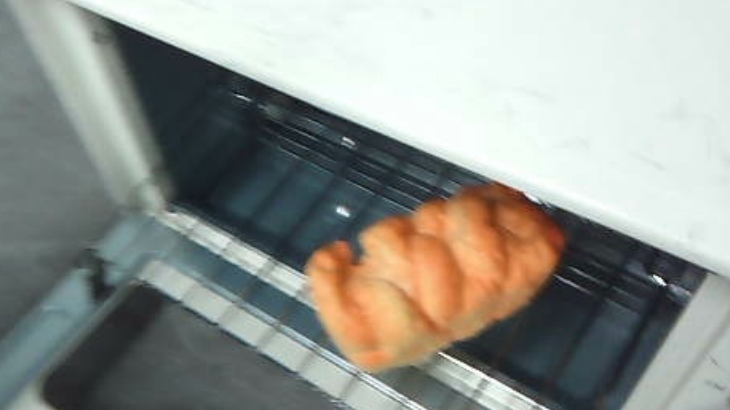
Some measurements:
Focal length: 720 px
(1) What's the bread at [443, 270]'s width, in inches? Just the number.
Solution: 2.2
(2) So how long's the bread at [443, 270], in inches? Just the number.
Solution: 4.1
